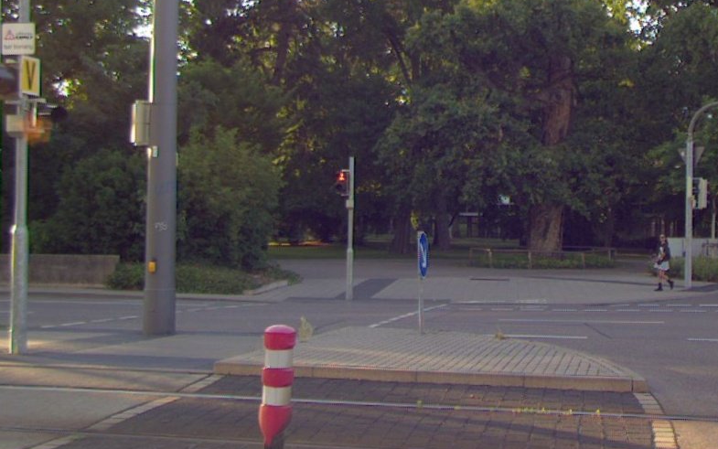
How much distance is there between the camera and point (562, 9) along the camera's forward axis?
34378 mm

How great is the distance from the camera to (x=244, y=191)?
1071 inches

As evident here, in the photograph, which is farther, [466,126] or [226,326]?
[466,126]

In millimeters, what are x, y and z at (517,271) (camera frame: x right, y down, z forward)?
(5315, 1487, 29641)

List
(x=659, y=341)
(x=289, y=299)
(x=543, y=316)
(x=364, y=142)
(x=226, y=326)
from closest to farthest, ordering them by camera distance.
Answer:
(x=659, y=341) → (x=226, y=326) → (x=543, y=316) → (x=289, y=299) → (x=364, y=142)

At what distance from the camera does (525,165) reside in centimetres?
3370

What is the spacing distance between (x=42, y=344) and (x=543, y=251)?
3222 cm

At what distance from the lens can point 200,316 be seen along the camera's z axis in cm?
1561

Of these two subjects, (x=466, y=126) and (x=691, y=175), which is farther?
(x=466, y=126)

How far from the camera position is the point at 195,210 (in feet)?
85.6

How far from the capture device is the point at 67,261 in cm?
2484

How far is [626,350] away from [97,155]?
64.1 feet

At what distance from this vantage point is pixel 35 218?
26630 millimetres

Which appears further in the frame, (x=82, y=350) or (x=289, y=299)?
(x=289, y=299)

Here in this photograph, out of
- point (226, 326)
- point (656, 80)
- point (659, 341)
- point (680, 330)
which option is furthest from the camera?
point (656, 80)

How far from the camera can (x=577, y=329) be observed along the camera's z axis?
12.9m

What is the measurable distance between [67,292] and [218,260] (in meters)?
4.82

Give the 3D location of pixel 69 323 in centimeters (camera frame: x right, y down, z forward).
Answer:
(-419, 138, 1395)

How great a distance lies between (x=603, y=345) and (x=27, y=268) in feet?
60.6

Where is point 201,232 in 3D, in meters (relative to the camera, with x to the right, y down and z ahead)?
(-4.60, 0.22, 27.87)

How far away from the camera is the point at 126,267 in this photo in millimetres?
24393

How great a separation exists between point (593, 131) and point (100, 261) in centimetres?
2274

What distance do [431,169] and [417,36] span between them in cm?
570
